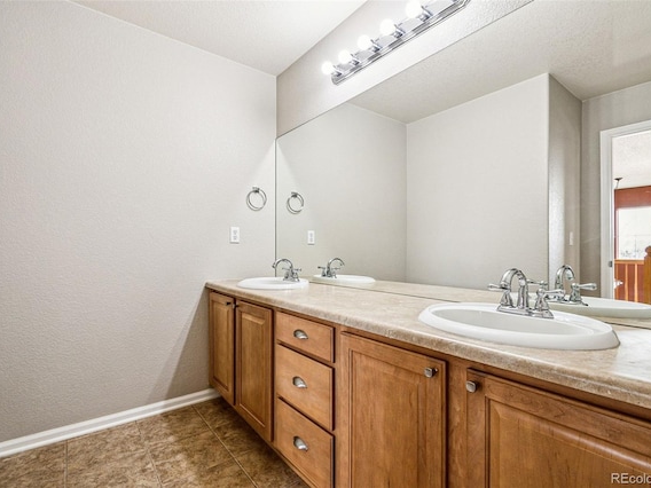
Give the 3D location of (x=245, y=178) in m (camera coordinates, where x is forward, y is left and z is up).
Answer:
(2.44, 0.59, 0.49)

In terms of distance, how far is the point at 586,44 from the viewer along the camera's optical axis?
3.62 ft

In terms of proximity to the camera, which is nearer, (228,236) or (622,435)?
(622,435)

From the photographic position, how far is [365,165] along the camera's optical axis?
6.29 feet

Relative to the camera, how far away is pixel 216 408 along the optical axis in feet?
7.03

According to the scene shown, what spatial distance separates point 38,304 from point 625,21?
2.70 m

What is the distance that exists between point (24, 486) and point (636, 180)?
2574 mm

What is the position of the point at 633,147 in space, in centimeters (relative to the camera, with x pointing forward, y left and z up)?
(100, -91, 29)

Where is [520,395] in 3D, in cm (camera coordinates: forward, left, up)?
(71, -42, -32)

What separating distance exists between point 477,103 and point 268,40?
4.86 ft

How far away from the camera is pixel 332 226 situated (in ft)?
7.03

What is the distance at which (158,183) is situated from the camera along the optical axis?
2.07 m

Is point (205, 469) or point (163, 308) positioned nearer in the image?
point (205, 469)

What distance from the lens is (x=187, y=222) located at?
2.18 metres

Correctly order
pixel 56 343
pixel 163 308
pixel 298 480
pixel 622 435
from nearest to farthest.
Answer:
1. pixel 622 435
2. pixel 298 480
3. pixel 56 343
4. pixel 163 308

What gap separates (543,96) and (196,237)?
200 centimetres

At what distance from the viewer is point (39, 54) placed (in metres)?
1.71

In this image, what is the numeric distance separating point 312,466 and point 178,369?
1270mm

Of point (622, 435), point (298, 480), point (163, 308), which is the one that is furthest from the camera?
point (163, 308)

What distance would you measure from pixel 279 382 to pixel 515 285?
41.6 inches

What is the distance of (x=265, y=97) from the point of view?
8.42 feet

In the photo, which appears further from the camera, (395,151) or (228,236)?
(228,236)

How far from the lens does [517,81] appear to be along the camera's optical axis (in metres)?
1.26
